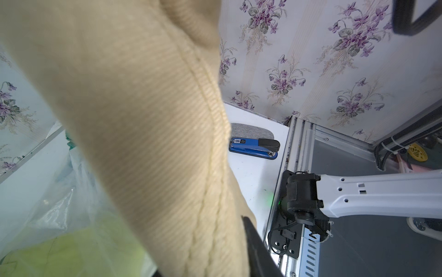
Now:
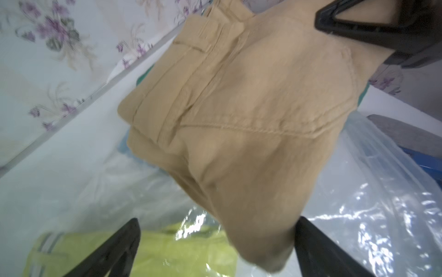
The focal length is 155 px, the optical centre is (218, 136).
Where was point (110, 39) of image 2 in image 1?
[47, 106]
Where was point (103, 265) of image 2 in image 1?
on the gripper
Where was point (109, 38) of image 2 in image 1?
[46, 106]
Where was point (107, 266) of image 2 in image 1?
on the gripper
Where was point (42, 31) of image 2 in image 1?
out of view
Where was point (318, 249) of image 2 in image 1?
on the gripper
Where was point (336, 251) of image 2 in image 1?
on the gripper
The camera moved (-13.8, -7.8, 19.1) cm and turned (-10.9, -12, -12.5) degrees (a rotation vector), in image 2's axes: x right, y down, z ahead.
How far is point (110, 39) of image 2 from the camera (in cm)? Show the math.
Same point in image 1: (47, 106)
Lens distortion: small, but non-square pixels can throw off triangulation
Depth by eye ~ 37.7 cm
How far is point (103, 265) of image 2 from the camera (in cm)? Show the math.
Same point in image 1: it moves with the camera, so can't triangulate
Depth by eye ~ 6.5 cm
